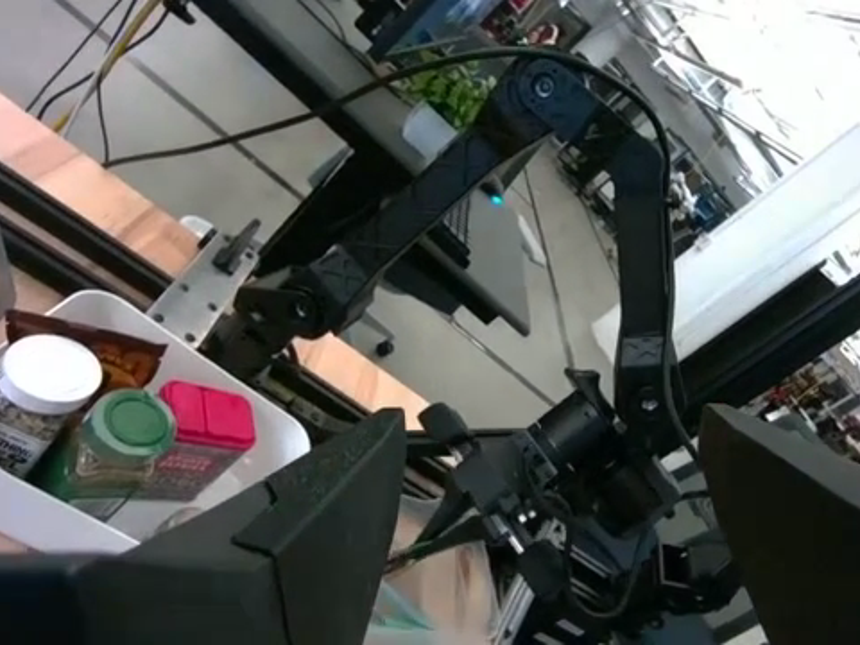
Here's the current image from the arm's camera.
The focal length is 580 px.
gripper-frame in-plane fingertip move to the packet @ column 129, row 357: 9.3 inches left and 3.2 inches down.
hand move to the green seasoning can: 9.3 inches left, 5.0 inches down and 7.0 inches forward.
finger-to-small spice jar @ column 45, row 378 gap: 12.6 inches.
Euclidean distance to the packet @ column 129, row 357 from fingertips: 13.2 inches.
